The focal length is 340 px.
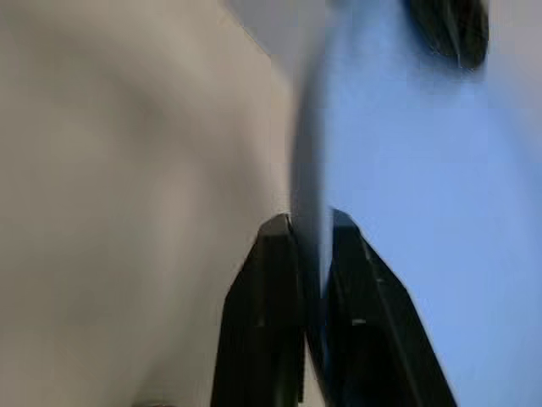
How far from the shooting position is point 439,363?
56 mm

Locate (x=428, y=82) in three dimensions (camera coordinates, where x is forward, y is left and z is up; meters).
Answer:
(0.137, -0.067, 0.050)

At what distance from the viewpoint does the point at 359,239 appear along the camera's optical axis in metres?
0.069

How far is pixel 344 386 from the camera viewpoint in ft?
0.209

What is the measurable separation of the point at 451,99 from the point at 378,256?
0.110 metres

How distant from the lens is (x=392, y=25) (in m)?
0.121

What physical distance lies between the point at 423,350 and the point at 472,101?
0.135 m

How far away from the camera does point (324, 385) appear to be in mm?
66

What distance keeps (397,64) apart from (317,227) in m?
0.089

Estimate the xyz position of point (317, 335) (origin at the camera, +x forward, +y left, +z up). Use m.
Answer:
(0.066, -0.010, -0.026)

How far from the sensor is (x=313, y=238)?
2.79 inches

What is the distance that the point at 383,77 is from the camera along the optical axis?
123mm

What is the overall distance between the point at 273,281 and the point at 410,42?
0.114 m

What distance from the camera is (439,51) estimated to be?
0.135 meters

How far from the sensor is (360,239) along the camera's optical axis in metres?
0.069

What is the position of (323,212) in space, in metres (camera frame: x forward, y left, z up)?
(0.072, -0.012, -0.002)

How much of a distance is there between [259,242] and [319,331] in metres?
0.021
